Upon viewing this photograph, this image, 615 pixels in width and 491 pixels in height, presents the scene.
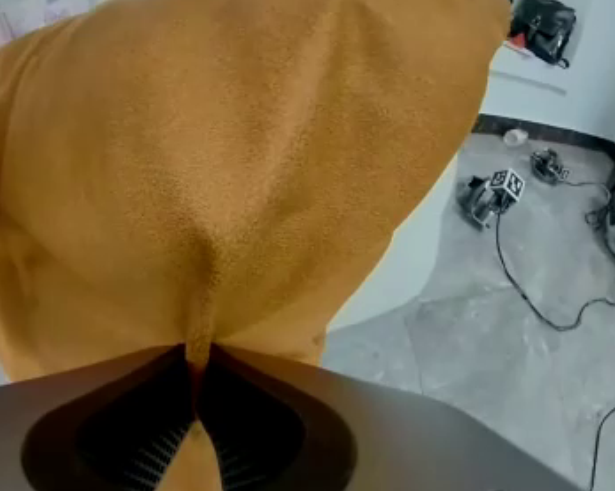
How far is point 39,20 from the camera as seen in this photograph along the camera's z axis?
40.1 centimetres

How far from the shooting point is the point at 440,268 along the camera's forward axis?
2.385ft

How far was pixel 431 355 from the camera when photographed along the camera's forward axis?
1.973 ft

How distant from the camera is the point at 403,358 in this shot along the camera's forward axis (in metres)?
0.59

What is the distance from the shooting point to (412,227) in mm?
429

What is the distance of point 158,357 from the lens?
0.09 m

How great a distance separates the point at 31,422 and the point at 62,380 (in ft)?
0.08

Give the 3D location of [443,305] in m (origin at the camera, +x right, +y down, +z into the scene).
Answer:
(0.332, 0.144, 0.669)

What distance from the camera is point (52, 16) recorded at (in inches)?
16.54

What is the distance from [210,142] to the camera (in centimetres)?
9.7

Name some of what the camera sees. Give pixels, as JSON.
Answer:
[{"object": "cushion", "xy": [211, 148]}]

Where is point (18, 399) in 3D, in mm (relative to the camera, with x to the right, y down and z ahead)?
(-71, 46, 39)
